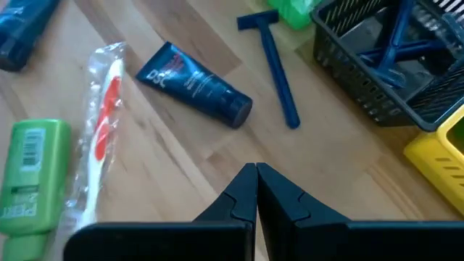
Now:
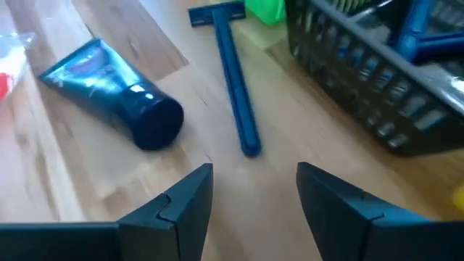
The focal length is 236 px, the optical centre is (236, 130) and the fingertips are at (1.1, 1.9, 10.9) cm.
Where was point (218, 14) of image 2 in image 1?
[260, 23]
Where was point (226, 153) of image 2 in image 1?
[277, 127]
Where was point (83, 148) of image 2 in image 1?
[183, 128]
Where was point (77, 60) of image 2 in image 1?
[163, 63]
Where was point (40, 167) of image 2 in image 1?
[160, 141]
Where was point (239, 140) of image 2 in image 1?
[285, 119]
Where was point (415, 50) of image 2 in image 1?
[394, 56]
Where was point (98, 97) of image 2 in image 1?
[200, 98]
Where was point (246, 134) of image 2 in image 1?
[291, 116]
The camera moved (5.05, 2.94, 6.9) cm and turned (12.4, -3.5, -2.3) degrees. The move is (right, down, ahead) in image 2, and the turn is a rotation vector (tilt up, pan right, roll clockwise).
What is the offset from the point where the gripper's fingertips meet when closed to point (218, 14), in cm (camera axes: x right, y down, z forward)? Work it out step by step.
Same point in image 1: (260, 23)
Lens distortion: small
With the camera's turn undone = (260, 23) rotated by (-12.4, 3.5, 2.3) degrees = (276, 81)
Parallax in y = 81 − 14 = 67 px
Pixels from centre = 81 − 130 = -49 px
Depth = (focal length × move down − pixels from centre × move ahead) / parallax = (236 × 2.94 − (-49) × 6.9) / 67 = (693.84 − (-338.1)) / 67 = 1031.94 / 67 = 15.4 cm
Right of the camera = (x − centre x) × depth / focal length = (218 − 236) × 15.4 / 236 = -1.2 cm
Down from the camera = (y − centre y) × depth / focal length = (14 − 130) × 15.4 / 236 = -7.6 cm
From the fingertips = (right, down, depth) − fingertips = (-1.2, -7.6, 15.4) − (1.1, 1.9, 10.9) = (-2.3, -9.5, 4.5) cm
Is that point where the fingertips would close? no
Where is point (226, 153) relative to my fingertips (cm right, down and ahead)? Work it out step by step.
Same point in image 1: (277, 127)
Lens distortion: small
With the camera's turn undone = (277, 127) rotated by (-12.4, 3.5, 2.3) degrees = (292, 181)
Parallax in x = 292 − 226 = 66 px
Pixels from centre = 292 − 236 = 56 px
Depth = (focal length × move right − pixels from centre × move ahead) / parallax = (236 × 5.05 − 56 × 6.9) / 66 = (1191.8 − 386.4) / 66 = 805.4 / 66 = 12.2 cm
Right of the camera = (x − centre x) × depth / focal length = (226 − 236) × 12.2 / 236 = -0.5 cm
Down from the camera = (y − centre y) × depth / focal length = (153 − 130) × 12.2 / 236 = 1.2 cm
From the fingertips = (right, down, depth) − fingertips = (-0.5, 1.2, 12.2) − (1.1, 1.9, 10.9) = (-1.6, -0.7, 1.3) cm
Is that point where the fingertips would close? maybe
